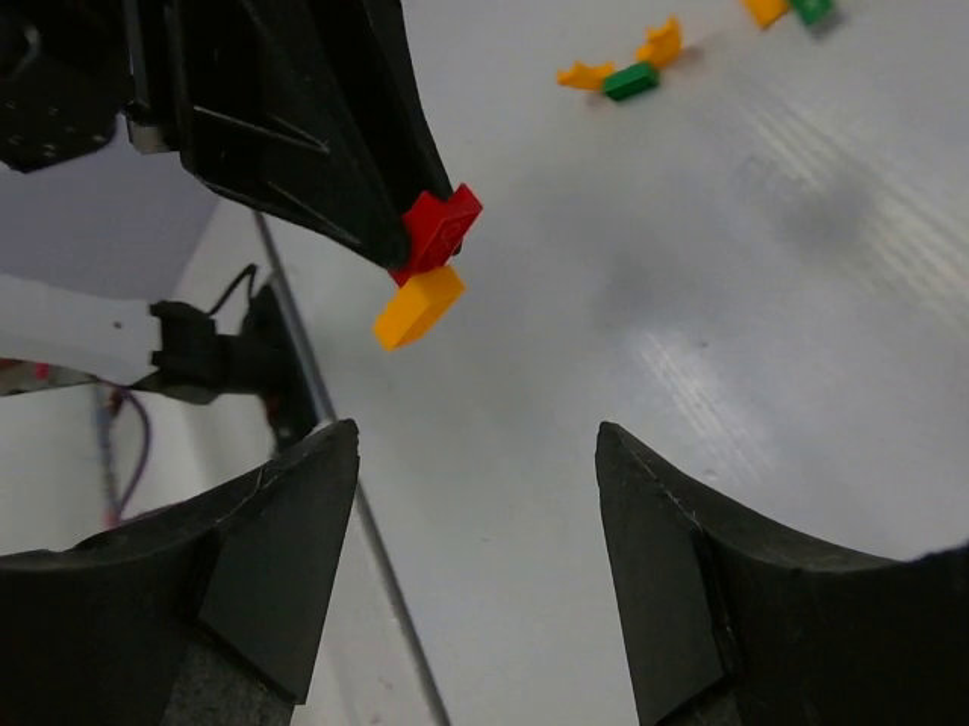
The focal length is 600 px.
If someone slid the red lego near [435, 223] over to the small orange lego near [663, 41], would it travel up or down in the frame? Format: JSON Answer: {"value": "up"}
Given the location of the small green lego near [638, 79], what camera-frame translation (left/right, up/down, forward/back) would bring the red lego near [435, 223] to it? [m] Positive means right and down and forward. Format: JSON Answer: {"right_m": 0.101, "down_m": -0.133, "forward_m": 0.198}
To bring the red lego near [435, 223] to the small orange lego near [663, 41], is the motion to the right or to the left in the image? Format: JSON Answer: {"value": "right"}
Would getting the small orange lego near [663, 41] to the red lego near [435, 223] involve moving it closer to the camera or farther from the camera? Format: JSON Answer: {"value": "closer"}
